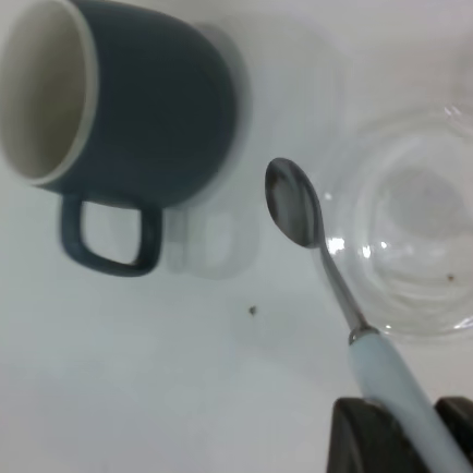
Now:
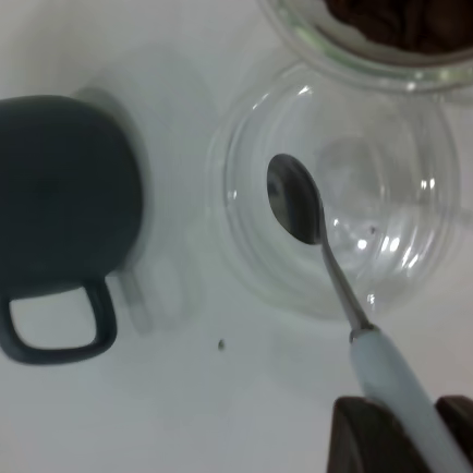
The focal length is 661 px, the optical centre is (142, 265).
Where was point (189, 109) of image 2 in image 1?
[316, 94]
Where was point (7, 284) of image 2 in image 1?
[95, 185]
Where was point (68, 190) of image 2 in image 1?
[180, 122]
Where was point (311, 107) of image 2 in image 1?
[441, 147]
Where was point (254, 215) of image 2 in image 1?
[339, 214]
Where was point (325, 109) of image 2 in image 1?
[454, 155]
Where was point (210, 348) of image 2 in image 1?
[238, 308]
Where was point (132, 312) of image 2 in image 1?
[171, 248]
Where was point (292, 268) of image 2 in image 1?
[356, 274]
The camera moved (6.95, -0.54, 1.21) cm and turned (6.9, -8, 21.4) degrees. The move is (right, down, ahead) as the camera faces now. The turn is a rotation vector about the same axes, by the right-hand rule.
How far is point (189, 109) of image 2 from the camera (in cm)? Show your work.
Same point in image 1: (316, 94)
Lens distortion: small
Corrected for the turn = (316, 94) rotated by (-6.9, 8, -21.4) degrees = (348, 101)
Parallax in x = 348 - 189 = 159 px
Pixels from centre = 348 - 142 = 206 px
Depth = (focal length · move right - pixels from centre · move ahead) / parallax = (661 · 6.95 - 206 · 1.21) / 159 = (4593.95 - 249.26) / 159 = 4344.69 / 159 = 27.3 cm
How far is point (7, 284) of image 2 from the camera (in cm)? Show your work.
Same point in image 1: (95, 185)
Lens distortion: small
Corrected for the turn = (95, 185) rotated by (-6.9, 8, -21.4) degrees = (174, 269)
Parallax in x = 174 - 7 = 167 px
Pixels from centre = 174 - 142 = 32 px
Depth = (focal length · move right - pixels from centre · move ahead) / parallax = (661 · 6.95 - 32 · 1.21) / 167 = (4593.95 - 38.72) / 167 = 4555.23 / 167 = 27.3 cm
